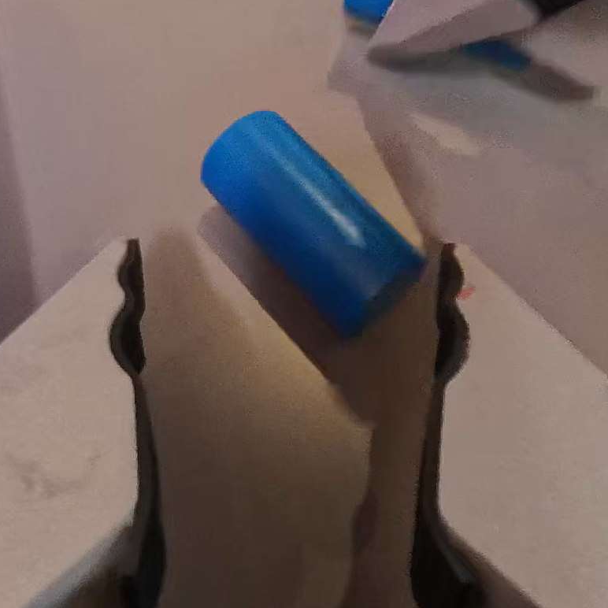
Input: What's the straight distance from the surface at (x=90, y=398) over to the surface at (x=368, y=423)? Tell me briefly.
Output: It comes to 9.3 cm.
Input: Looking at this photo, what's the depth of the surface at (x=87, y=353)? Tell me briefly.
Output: It's about 9.6 cm away.
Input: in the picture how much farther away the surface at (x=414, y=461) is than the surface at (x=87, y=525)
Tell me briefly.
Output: It's 9.3 cm deeper.
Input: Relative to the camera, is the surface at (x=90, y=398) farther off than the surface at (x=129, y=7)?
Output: no
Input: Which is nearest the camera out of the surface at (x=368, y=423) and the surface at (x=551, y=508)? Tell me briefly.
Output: The surface at (x=551, y=508) is closest.
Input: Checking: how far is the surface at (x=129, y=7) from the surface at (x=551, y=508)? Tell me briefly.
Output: 21.5 cm or so.
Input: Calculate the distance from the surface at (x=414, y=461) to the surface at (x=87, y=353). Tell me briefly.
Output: Around 9.7 cm, point to point.
